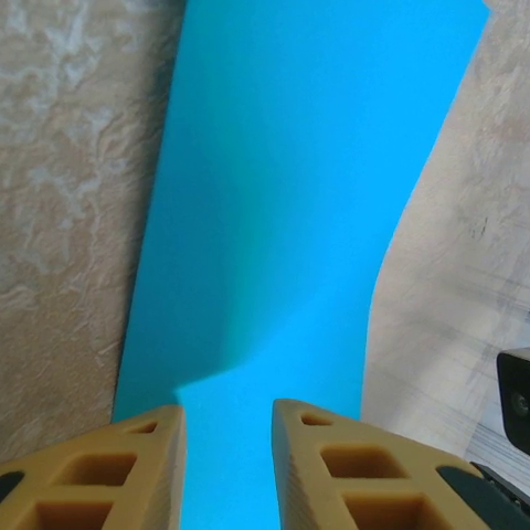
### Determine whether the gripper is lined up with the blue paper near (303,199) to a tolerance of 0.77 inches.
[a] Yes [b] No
[b]

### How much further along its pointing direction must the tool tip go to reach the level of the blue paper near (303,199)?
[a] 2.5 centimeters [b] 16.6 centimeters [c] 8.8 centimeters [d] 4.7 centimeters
[a]

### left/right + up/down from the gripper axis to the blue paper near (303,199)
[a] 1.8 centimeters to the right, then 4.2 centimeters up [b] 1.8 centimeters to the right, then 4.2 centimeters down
[a]

